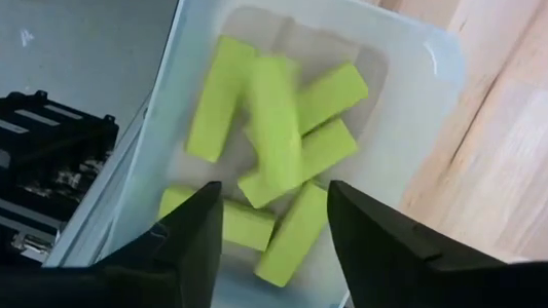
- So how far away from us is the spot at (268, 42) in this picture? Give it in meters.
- Around 0.206 m.
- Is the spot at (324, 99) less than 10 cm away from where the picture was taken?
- No.
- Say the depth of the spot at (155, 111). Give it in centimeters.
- Its depth is about 16.4 cm.
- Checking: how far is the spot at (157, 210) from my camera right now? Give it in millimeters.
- About 222 mm from the camera.
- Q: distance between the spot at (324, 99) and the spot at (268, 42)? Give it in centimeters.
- approx 5.2 cm
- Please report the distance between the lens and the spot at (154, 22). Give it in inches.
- 38.4 in, roughly.
